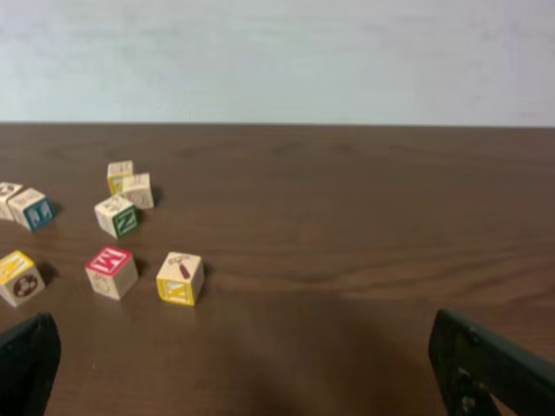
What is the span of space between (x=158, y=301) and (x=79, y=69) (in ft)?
1.35

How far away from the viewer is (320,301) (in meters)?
0.32

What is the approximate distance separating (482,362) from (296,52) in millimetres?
498

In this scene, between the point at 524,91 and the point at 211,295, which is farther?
the point at 524,91

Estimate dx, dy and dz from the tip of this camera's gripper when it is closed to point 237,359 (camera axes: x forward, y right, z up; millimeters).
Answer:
(180, -19, -77)

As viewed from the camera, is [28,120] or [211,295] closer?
[211,295]

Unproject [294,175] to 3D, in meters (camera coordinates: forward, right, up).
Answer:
(0.478, 0.020, 0.041)

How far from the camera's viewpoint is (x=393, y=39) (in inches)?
20.01

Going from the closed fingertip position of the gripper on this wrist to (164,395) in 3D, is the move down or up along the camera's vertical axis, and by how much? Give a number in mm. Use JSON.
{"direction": "down", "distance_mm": 95}

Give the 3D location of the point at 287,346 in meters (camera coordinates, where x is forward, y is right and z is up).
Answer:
(0.286, 0.007, -0.104)

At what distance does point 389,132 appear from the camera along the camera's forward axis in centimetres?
58.2

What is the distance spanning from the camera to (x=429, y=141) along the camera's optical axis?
560mm

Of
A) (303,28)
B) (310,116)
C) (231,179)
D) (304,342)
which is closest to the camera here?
(304,342)

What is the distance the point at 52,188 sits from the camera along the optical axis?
43.8 centimetres

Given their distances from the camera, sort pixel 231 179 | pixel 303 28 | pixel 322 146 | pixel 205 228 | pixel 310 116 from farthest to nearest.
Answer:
pixel 310 116 > pixel 322 146 > pixel 303 28 > pixel 231 179 > pixel 205 228

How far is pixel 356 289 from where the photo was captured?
0.33 meters

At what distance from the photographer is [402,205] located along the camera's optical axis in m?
0.43

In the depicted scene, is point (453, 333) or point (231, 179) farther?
point (231, 179)

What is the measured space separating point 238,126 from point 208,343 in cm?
38.2

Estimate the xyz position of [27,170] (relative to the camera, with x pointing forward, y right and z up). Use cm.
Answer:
(46.7, -33.5, 5.0)

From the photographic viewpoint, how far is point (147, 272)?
33.7 centimetres

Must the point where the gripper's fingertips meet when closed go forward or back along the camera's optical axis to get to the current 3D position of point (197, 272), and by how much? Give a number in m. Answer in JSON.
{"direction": "forward", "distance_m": 0.213}

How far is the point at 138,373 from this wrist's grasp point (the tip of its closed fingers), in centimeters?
20.7

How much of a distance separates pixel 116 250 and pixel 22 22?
0.42 m

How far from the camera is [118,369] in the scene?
0.26 metres

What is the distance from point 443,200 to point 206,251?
0.27 metres

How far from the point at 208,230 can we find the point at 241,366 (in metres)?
0.15
